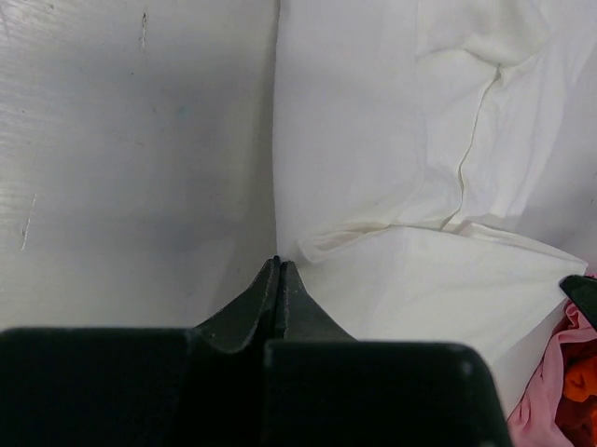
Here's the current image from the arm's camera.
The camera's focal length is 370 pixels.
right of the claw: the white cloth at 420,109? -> yep
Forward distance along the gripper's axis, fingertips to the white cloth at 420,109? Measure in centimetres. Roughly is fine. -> 11 centimetres forward.
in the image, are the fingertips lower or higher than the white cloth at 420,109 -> Lower.
